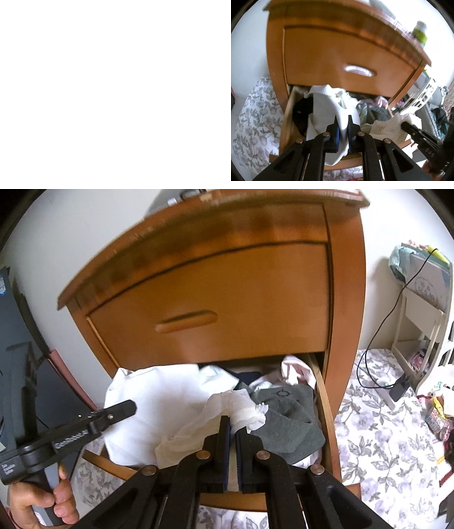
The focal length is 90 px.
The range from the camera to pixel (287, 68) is 6.2 inches.
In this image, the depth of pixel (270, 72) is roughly 5.7 inches.
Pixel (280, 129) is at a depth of 12.8 inches.
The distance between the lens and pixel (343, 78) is 8.1 inches.
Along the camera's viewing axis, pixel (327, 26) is 4.3 inches out.
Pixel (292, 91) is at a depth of 8.9 inches.
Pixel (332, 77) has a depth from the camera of 7.9 inches.
